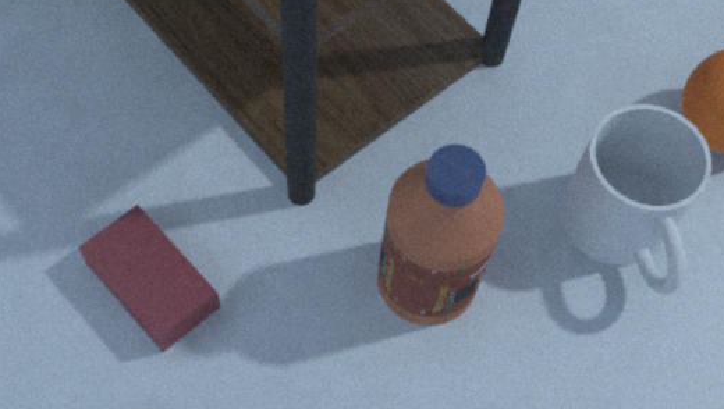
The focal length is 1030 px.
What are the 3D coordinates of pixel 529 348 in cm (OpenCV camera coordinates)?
(10.3, 8.9, 63.5)

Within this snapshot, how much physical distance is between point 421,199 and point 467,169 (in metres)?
0.031

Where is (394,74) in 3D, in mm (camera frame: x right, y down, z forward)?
(22, -88, 707)

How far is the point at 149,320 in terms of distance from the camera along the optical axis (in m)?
0.605

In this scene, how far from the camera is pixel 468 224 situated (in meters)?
0.542

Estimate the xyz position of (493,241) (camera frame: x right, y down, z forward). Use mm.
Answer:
(71, 20, 557)

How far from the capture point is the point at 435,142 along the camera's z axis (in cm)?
69.8

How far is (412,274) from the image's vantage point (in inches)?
22.74

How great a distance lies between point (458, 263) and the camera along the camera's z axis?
55.5cm

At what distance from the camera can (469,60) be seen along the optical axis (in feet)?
2.346

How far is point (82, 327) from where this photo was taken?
62.7 cm

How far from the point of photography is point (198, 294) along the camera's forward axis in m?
0.614

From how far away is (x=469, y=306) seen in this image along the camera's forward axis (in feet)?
2.118
